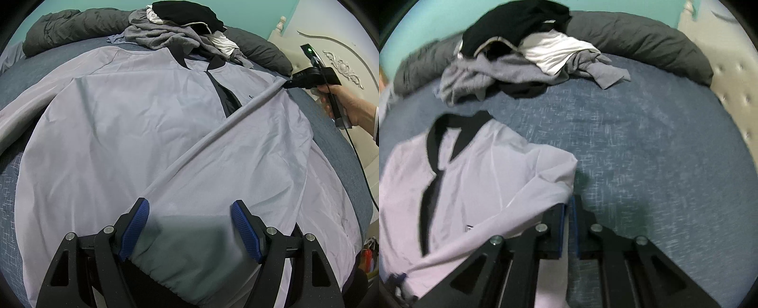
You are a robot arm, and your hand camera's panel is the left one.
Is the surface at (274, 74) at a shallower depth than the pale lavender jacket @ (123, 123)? No.
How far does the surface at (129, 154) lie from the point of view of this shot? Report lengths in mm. 120
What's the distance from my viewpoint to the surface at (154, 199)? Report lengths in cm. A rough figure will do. 11
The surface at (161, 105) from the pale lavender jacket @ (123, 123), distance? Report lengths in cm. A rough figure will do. 5
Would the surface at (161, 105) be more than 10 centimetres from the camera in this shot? Yes.
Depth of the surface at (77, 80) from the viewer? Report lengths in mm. 115
